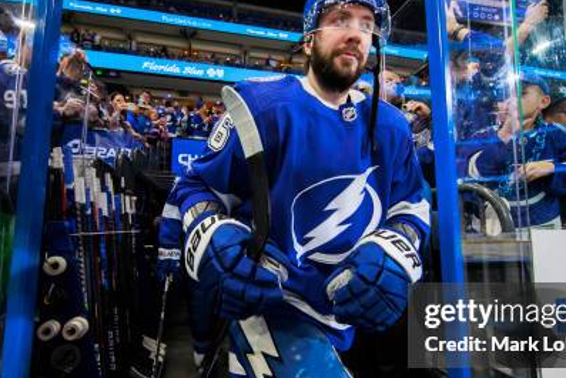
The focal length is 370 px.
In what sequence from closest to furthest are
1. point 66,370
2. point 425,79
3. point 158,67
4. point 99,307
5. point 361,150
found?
point 361,150 < point 66,370 < point 99,307 < point 425,79 < point 158,67

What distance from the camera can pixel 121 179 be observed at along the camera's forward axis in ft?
9.17

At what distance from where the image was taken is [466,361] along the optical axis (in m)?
1.08

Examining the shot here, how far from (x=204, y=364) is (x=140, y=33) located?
17.5 metres

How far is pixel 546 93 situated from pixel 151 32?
17.2m

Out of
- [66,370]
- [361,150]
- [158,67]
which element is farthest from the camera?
[158,67]

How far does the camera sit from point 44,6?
3.73 ft

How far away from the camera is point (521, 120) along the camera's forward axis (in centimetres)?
131

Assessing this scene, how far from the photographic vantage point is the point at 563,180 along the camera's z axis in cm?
140

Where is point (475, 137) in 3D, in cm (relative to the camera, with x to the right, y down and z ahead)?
(80, -21, 149)

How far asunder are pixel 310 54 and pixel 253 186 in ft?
1.50

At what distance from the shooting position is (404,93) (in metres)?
3.39

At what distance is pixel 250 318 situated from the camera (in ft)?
3.25

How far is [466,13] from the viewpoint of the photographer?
1525 mm

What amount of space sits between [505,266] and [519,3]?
1025mm

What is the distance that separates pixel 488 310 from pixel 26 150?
1.52m

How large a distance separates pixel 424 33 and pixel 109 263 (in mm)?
2642

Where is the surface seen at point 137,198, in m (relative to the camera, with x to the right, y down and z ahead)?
(-1.18, 0.10, 3.27)

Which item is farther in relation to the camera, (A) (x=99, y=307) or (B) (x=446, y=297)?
(A) (x=99, y=307)

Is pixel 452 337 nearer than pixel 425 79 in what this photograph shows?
Yes

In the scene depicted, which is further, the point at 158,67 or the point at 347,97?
the point at 158,67

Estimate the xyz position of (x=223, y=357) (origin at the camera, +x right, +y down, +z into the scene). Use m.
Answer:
(-0.48, 1.38, 2.99)

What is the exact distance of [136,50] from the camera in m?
14.8
